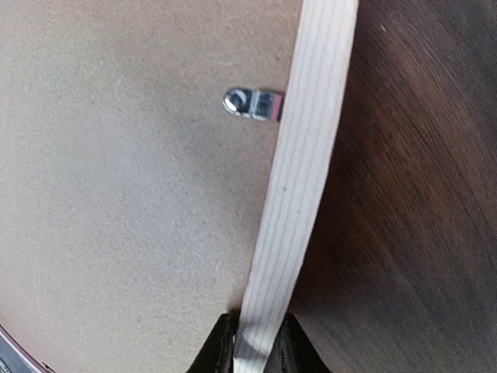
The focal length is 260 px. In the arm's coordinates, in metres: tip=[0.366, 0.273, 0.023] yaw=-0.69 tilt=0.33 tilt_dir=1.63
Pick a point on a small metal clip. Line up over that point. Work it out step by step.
Small metal clip: at (261, 105)
Going straight down, the gripper lands at: (256, 326)
Gap right in the picture ≈ 0.003 m
Gap up in the picture ≈ 0.080 m
Picture right, in the arm's axes = (cos(yaw), sin(yaw)) = (cos(-0.69), sin(-0.69)) = (0.771, -0.637)
Picture up, in the arm's axes = (-sin(yaw), cos(yaw)) = (0.637, 0.771)
Move = gap right × picture right + gap up × picture up = 0.003 × (0.771, -0.637) + 0.080 × (0.637, 0.771) = (0.053, 0.060) m
New position = tip + move = (0.366, 0.273) + (0.053, 0.060) = (0.419, 0.333) m
Length of the move = √(0.053² + 0.060²) = 0.080 m
Lined up before the move (within 0.02 m)? 0.080 ≥ 0.02, so no
